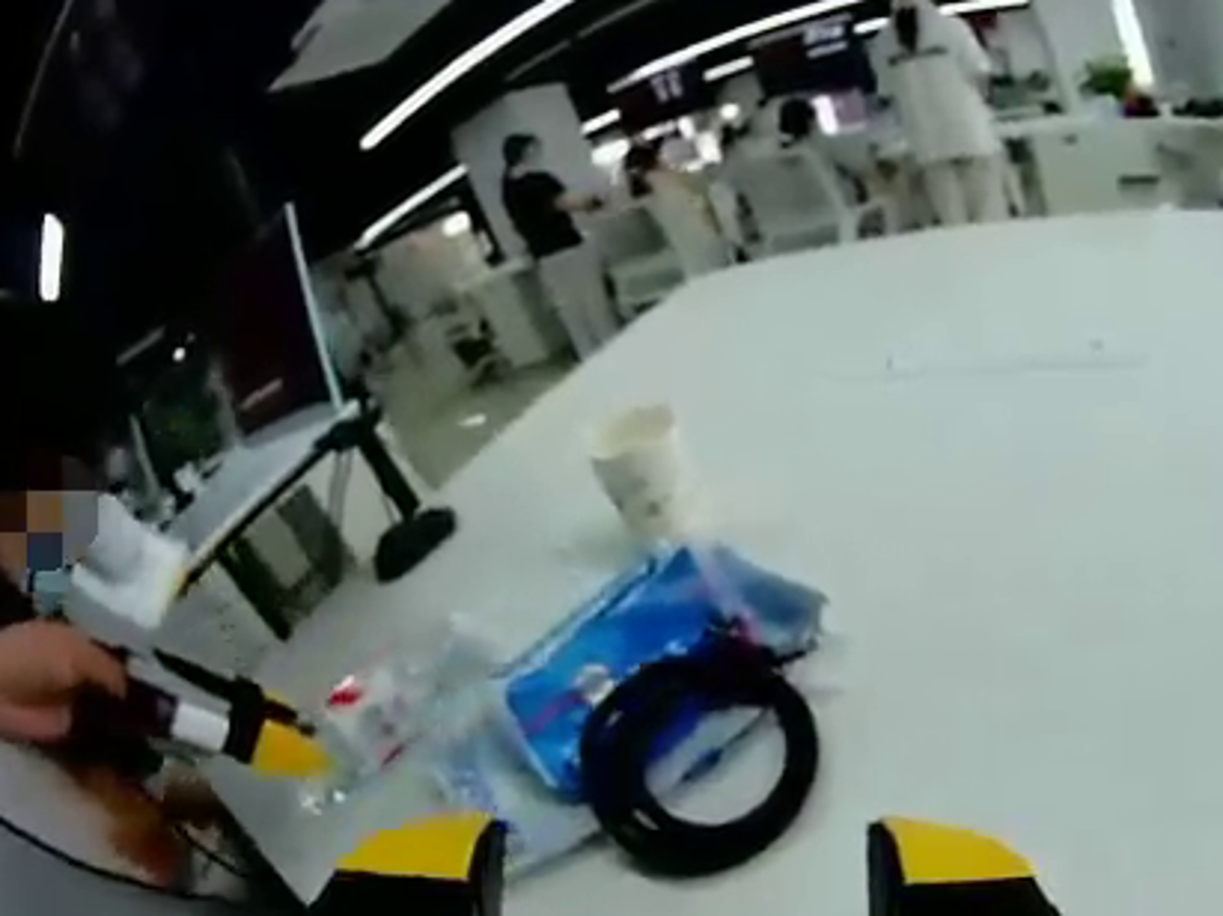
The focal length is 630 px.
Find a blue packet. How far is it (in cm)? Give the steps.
Location: (688, 593)
Edge pixels: (517, 743), (769, 573)
Size in pixels = sqrt((769 - 517)^2 + (743 - 573)^2) = 304 px
Real size: about 15.5 cm
Depth = focal length * real size / size in pixels = 630 * 15.5 / 304 = 32.1 cm
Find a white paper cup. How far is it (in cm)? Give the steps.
Location: (650, 483)
Edge pixels: (605, 487), (685, 464)
Size in pixels = sqrt((685 - 605)^2 + (487 - 464)^2) = 83 px
Real size: about 5.4 cm
Depth = focal length * real size / size in pixels = 630 * 5.4 / 83 = 41.0 cm
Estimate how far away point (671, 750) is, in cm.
27.9
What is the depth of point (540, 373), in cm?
395.7
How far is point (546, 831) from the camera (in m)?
0.263
